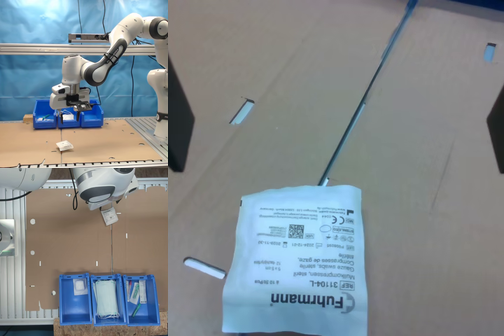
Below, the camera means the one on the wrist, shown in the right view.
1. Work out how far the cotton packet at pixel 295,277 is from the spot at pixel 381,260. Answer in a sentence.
The real-world distance between the cotton packet at pixel 295,277 and the spot at pixel 381,260 is approximately 61 mm.
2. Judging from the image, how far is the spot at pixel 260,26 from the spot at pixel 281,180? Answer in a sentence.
A string stretched from the spot at pixel 260,26 to the spot at pixel 281,180 would measure 184 mm.
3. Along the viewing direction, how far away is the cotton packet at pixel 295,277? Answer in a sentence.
Seen from the camera, the cotton packet at pixel 295,277 lies at a depth of 219 mm.
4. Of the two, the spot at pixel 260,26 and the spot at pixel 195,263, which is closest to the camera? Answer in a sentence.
Looking at the spot at pixel 260,26 and the spot at pixel 195,263, what sits nearer the lens is the spot at pixel 195,263.
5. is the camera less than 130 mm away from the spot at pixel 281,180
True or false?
False
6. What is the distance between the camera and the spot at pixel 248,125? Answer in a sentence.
The camera depth at the spot at pixel 248,125 is 324 mm.
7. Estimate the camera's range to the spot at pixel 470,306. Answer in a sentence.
The spot at pixel 470,306 is at a depth of 243 mm.
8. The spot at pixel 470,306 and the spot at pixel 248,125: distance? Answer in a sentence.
The spot at pixel 470,306 and the spot at pixel 248,125 sit about 195 mm from each other.
